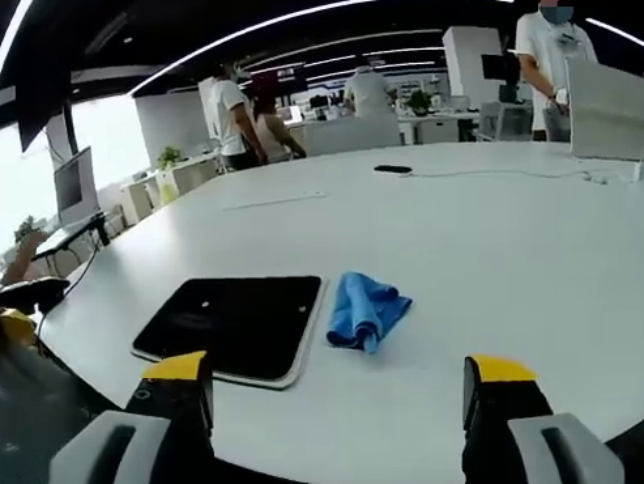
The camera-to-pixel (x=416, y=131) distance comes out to 275.8 centimetres.
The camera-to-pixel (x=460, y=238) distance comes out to 35.3 centimetres.
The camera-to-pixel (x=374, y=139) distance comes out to 116.5 centimetres.
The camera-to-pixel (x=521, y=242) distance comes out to 30.6 centimetres.
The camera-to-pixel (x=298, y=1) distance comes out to 311.8 centimetres.
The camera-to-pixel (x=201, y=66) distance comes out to 467.7 centimetres.
